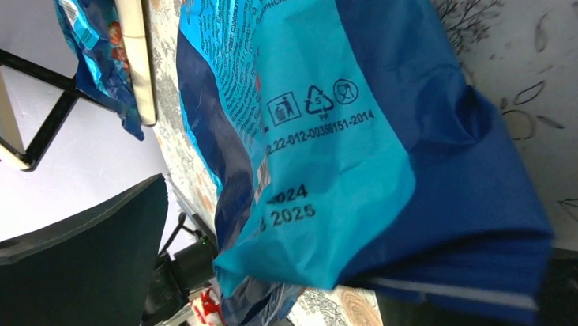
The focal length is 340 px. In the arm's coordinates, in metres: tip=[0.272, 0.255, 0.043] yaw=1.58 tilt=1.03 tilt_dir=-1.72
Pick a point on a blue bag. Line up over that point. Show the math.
Blue bag: at (358, 152)
Where the gripper would land: (329, 150)
Offset right in the image: about 0.050 m
Offset up in the image: about 0.063 m
Image right, in the arm's axes = (cos(yaw), sin(yaw)) = (cos(1.58), sin(1.58)) = (-0.009, 1.000)
Image up, in the arm's axes = (-sin(yaw), cos(yaw)) = (-1.000, -0.009)
Move = offset right * image right + offset up * image up = 0.050 * (-0.009, 1.000) + 0.063 * (-1.000, -0.009) = (-0.063, 0.049) m
Goal = tip + move = (0.272, 0.255) + (-0.063, 0.049) = (0.209, 0.304) m
Distance to move = sqrt((-0.063)^2 + 0.049^2) = 0.080 m
Lined up before moving (within 0.02 m)? 0.080 >= 0.02, so no
